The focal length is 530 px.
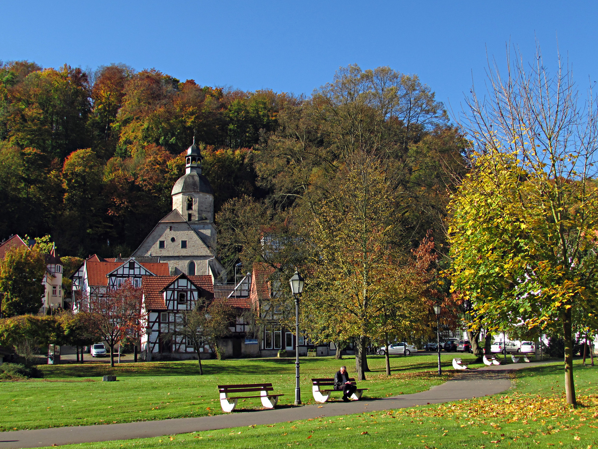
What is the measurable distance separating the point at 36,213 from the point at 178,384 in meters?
54.3

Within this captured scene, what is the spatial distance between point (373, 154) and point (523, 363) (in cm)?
1572

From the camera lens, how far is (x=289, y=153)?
141 ft

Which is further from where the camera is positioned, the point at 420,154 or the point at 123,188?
the point at 123,188

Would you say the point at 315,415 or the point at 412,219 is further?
the point at 412,219

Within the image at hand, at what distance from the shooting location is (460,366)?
89.9ft

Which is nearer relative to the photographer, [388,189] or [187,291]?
[388,189]

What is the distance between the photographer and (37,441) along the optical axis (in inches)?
390

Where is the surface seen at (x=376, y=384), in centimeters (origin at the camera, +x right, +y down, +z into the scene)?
(285, 587, 1958)

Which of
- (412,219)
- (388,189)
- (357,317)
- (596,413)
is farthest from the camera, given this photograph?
(412,219)

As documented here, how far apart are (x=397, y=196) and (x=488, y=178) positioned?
2409 cm

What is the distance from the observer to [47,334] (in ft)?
107

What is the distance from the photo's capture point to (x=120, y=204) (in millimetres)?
72438

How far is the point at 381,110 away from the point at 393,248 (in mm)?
21220

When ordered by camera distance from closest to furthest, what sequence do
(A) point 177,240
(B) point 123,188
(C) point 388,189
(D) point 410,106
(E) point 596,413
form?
(E) point 596,413, (C) point 388,189, (D) point 410,106, (A) point 177,240, (B) point 123,188

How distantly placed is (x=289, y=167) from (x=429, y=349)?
21692mm

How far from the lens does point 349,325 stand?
21984 millimetres

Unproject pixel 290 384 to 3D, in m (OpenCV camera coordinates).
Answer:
(-0.32, 6.24, 20.81)

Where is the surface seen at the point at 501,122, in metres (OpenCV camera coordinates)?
(4.88, -2.44, 12.80)

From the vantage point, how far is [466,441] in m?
8.71

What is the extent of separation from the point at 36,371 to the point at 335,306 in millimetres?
14809

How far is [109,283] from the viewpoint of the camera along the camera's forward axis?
49125mm

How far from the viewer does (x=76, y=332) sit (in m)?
33.5
